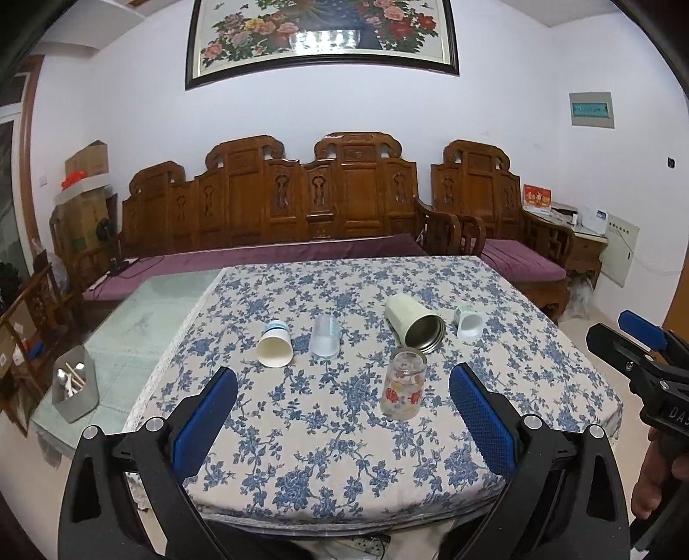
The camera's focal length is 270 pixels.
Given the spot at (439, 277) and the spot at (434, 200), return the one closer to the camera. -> the spot at (439, 277)
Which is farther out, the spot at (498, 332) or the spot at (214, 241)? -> the spot at (214, 241)
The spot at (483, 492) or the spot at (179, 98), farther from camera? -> the spot at (179, 98)
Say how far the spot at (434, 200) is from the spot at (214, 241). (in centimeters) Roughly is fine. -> 142 cm
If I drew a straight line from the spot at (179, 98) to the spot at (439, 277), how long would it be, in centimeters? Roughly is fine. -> 194 cm
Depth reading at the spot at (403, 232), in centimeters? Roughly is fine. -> 156 cm
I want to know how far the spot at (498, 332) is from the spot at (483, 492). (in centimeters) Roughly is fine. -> 38 cm
